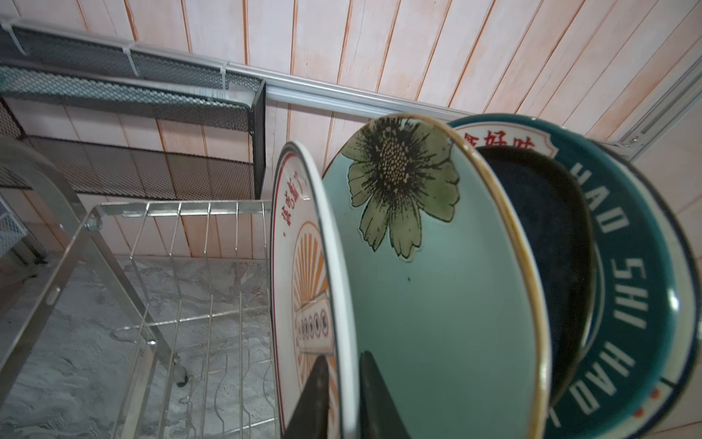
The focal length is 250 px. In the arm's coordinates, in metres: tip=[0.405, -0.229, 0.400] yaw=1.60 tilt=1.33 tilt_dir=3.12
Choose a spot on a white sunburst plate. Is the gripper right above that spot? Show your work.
White sunburst plate: at (304, 297)
Where the gripper would land: (341, 369)
Gap right in the image ≈ -0.015 m
Gap up in the image ≈ 0.056 m
Image right, in the arm's axes = (cos(yaw), sin(yaw)) = (cos(1.60), sin(1.60)) = (-0.029, 1.000)
Image up, in the arm's axes = (-sin(yaw), cos(yaw)) = (-1.000, -0.029)
Move = gap right * image right + gap up * image up = -0.015 * (-0.029, 1.000) + 0.056 * (-1.000, -0.029) = (-0.056, -0.017) m
Target = tip + move = (0.405, -0.229) + (-0.056, -0.017) = (0.349, -0.246) m
Length of the move = sqrt((-0.056)^2 + (-0.017)^2) = 0.059 m
Lined up (within 0.02 m)? 0.059 >= 0.02, so no
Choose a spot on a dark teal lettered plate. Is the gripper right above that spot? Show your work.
Dark teal lettered plate: at (626, 266)
Where the gripper would land: (341, 369)
Gap right in the image ≈ 0.123 m
Gap up in the image ≈ 0.033 m
Image right, in the arm's axes = (cos(yaw), sin(yaw)) = (cos(1.60), sin(1.60)) = (-0.029, 1.000)
Image up, in the arm's axes = (-sin(yaw), cos(yaw)) = (-1.000, -0.029)
Move = gap right * image right + gap up * image up = 0.123 * (-0.029, 1.000) + 0.033 * (-1.000, -0.029) = (-0.037, 0.122) m
Target = tip + move = (0.405, -0.229) + (-0.037, 0.122) = (0.368, -0.107) m
Length of the move = sqrt((-0.037)^2 + 0.122^2) = 0.127 m
Lined up (within 0.02 m)? 0.127 >= 0.02, so no
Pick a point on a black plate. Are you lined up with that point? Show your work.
Black plate: at (551, 247)
Where the gripper would land: (341, 369)
Gap right in the image ≈ 0.108 m
Gap up in the image ≈ 0.052 m
Image right, in the arm's axes = (cos(yaw), sin(yaw)) = (cos(1.60), sin(1.60)) = (-0.029, 1.000)
Image up, in the arm's axes = (-sin(yaw), cos(yaw)) = (-1.000, -0.029)
Move = gap right * image right + gap up * image up = 0.108 * (-0.029, 1.000) + 0.052 * (-1.000, -0.029) = (-0.055, 0.106) m
Target = tip + move = (0.405, -0.229) + (-0.055, 0.106) = (0.350, -0.123) m
Length of the move = sqrt((-0.055)^2 + 0.106^2) = 0.119 m
Lined up (within 0.02 m)? 0.119 >= 0.02, so no
